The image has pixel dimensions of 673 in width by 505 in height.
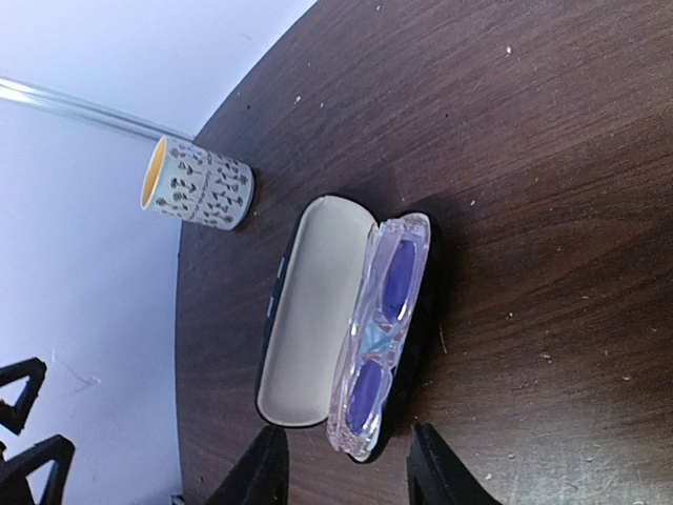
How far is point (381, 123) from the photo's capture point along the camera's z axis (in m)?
0.279

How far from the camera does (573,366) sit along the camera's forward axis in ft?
0.475

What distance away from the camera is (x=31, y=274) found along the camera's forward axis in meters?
0.442

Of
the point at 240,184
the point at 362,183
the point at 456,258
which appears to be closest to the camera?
the point at 456,258

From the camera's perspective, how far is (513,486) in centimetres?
14.8

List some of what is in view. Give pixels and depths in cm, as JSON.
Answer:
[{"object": "pink sunglasses", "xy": [379, 337], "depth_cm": 20.9}, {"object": "open black case", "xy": [313, 305], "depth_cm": 21.6}]

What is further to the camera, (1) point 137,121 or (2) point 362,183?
(1) point 137,121

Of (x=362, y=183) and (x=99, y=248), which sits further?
(x=99, y=248)

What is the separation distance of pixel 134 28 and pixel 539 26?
582 millimetres

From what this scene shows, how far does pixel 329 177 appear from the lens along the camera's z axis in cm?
31.4

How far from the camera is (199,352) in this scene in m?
0.456

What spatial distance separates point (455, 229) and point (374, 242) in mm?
51

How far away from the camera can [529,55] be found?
7.39 inches

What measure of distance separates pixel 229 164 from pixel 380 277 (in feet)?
0.866

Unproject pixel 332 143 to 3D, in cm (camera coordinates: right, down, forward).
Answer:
(-0.8, -9.8, 32.0)

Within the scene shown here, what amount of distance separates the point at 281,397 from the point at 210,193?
9.73 inches

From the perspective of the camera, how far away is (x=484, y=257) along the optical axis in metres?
0.195

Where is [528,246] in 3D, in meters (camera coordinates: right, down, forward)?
(0.101, -0.002, 0.176)
